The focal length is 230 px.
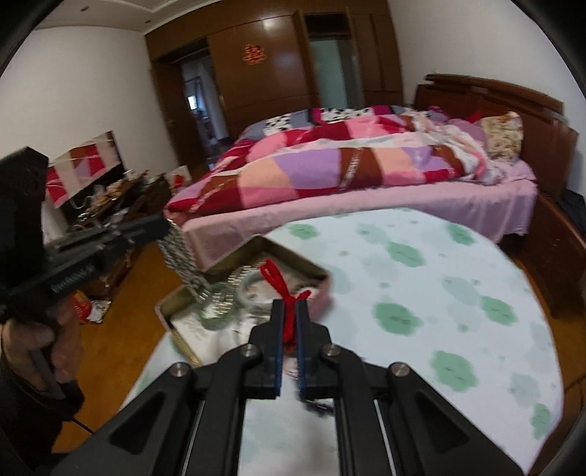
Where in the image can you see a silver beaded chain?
(180, 252)

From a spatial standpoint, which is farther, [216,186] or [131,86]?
[131,86]

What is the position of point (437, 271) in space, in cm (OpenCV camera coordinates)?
(23.3, 3.3, 28.6)

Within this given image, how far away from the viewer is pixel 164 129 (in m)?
2.629

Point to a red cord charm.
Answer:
[280, 282]

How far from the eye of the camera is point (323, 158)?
32.39 inches

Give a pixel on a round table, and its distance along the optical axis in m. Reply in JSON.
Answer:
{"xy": [421, 293], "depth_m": 0.270}

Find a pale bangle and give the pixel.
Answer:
(252,290)

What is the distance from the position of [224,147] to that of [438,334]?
4.765m

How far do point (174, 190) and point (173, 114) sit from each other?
1.435 meters

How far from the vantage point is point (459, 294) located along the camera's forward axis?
0.806ft

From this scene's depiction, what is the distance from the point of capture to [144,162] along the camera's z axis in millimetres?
2233

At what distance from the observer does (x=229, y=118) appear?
9.153ft

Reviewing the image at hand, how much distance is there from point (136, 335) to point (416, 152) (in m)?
1.741

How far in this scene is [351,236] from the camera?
1.276ft

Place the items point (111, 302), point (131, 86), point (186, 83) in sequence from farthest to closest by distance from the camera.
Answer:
point (186, 83) > point (131, 86) > point (111, 302)

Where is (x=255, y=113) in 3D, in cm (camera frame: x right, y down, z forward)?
(-43.0, -194.3, 276.1)

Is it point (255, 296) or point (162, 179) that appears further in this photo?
point (162, 179)

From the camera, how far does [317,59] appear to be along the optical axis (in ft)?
8.854

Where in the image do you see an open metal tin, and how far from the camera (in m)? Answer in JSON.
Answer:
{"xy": [234, 271], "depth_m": 0.357}

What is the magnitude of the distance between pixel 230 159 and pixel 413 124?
1.161 meters

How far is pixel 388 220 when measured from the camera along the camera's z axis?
1.305 feet
